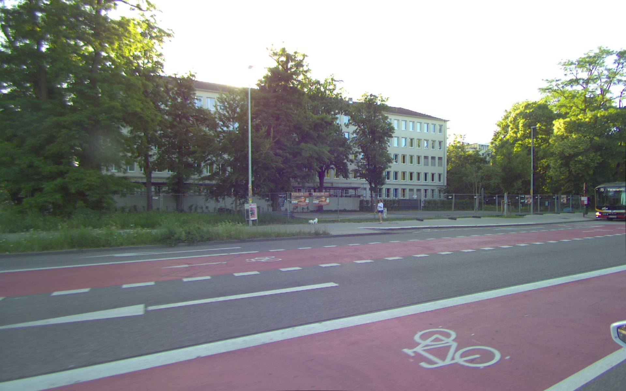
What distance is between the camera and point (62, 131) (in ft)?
50.7

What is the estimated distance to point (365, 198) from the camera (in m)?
48.7

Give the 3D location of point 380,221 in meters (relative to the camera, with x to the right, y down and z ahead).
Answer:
(4.35, 1.50, 21.47)

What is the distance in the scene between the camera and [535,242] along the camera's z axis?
37.1 feet

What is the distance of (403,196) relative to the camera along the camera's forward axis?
170 ft

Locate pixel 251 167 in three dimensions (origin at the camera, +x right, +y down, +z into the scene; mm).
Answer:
(-4179, -1896, 20922)

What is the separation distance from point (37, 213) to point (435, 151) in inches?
2519

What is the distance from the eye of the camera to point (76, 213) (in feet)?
50.6

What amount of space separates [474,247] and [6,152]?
69.2ft

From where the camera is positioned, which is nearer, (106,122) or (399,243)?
(399,243)

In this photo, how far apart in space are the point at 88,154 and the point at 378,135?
3427 centimetres

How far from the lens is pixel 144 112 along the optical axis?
18.0 m

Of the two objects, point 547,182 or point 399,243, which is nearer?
point 399,243

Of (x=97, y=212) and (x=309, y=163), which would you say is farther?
(x=309, y=163)

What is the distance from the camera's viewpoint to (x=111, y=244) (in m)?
11.0

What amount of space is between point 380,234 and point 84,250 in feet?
37.4

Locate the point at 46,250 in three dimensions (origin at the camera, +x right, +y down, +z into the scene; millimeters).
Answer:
(-8507, 1610, 10145)

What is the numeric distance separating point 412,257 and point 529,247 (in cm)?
459

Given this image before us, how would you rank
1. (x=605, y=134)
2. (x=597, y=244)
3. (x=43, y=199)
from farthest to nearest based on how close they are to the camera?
(x=605, y=134) → (x=43, y=199) → (x=597, y=244)

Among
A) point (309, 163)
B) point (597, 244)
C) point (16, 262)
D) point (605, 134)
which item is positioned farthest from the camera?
point (605, 134)

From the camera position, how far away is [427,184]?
65061mm

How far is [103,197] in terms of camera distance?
16.9 m

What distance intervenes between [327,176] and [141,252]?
48.3 m
